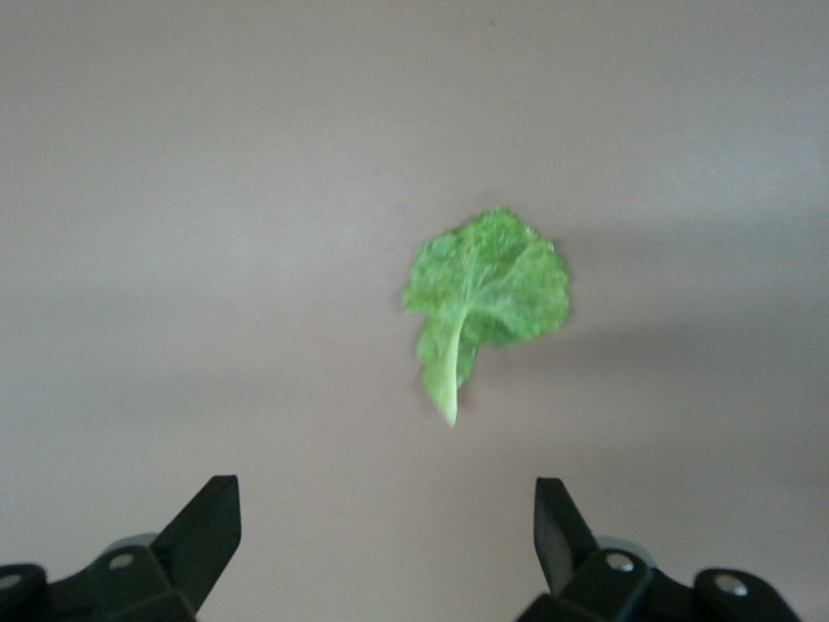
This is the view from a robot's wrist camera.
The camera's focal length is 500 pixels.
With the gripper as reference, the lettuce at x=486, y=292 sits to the right.
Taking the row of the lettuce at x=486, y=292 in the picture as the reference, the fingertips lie below it.
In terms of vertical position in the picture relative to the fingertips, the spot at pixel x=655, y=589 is further down.
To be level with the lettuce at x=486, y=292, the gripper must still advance 24 centimetres.
